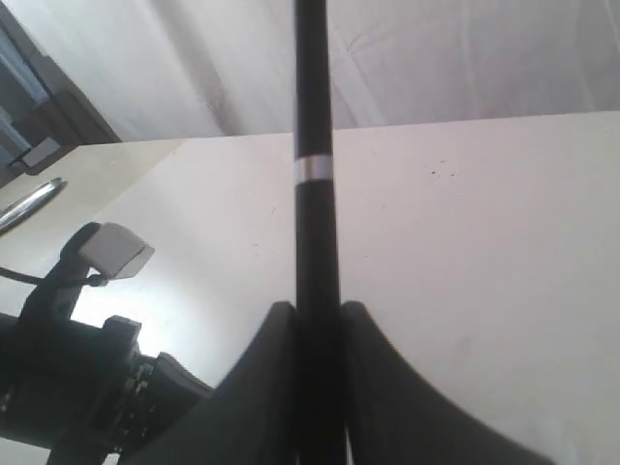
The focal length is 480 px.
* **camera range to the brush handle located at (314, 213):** 10.3 centimeters
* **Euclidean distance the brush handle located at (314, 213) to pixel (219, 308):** 33.0 centimeters
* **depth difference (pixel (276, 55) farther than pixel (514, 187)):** 42.0 centimeters
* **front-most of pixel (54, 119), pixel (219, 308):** pixel (219, 308)
